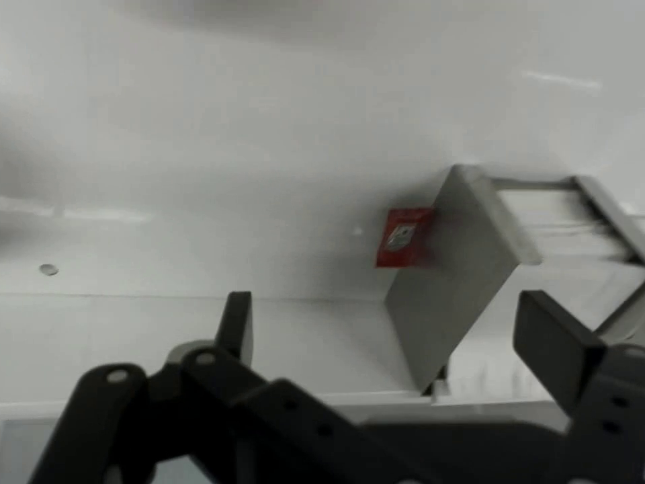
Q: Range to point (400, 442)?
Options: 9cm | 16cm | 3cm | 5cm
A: 9cm
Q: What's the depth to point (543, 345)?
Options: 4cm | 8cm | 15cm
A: 15cm
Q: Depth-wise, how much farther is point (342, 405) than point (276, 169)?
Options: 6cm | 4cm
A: 6cm
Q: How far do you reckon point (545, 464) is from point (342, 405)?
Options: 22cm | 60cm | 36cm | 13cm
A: 36cm
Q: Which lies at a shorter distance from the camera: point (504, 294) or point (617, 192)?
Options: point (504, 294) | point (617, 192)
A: point (504, 294)
